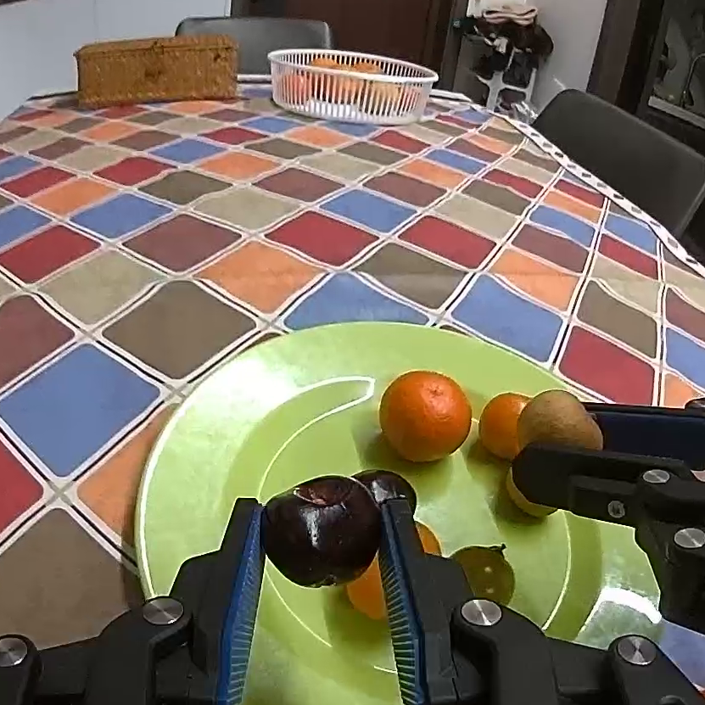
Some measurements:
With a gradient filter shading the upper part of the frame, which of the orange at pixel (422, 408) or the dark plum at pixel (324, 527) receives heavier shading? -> The orange.
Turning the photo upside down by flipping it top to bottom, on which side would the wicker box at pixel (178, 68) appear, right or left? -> Left.
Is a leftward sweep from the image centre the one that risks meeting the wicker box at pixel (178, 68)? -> Yes.
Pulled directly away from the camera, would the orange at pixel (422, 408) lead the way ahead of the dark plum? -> Yes.
